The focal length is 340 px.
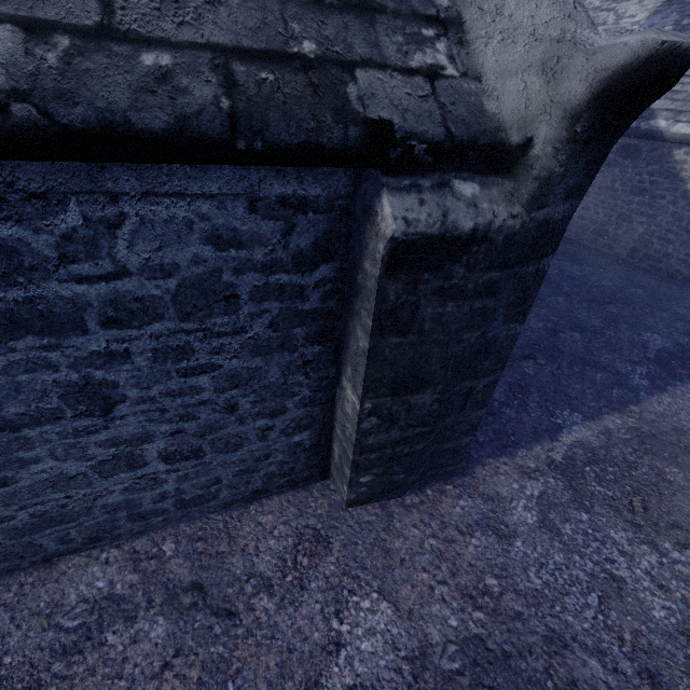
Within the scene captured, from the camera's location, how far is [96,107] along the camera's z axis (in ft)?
3.80

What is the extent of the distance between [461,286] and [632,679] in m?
2.87

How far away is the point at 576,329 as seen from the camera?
6055 mm

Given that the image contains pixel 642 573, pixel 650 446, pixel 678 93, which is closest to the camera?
pixel 642 573

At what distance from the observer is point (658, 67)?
55.8 inches

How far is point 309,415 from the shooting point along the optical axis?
107 inches

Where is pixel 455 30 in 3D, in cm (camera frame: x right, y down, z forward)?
(59, -167, 184)

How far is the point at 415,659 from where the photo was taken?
7.54 feet

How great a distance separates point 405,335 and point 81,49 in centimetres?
183

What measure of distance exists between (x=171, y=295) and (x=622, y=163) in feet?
38.7

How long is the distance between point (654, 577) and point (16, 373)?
15.4ft

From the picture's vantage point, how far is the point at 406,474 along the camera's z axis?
119 inches

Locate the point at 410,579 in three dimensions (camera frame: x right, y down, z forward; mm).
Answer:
(507, 1821, 2680)

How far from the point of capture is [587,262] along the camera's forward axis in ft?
29.2

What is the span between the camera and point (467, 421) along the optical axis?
2.95m

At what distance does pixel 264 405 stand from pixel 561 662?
8.78ft

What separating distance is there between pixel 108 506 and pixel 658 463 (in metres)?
5.31

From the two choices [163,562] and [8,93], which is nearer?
[8,93]

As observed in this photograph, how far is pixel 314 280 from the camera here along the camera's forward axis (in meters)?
2.04

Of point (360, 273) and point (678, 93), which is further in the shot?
point (678, 93)

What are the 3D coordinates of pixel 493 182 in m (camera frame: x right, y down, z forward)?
(0.79, -0.87, 1.84)

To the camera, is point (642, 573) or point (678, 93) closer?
point (642, 573)

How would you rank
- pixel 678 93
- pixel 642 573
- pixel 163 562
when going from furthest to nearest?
pixel 678 93 > pixel 642 573 > pixel 163 562
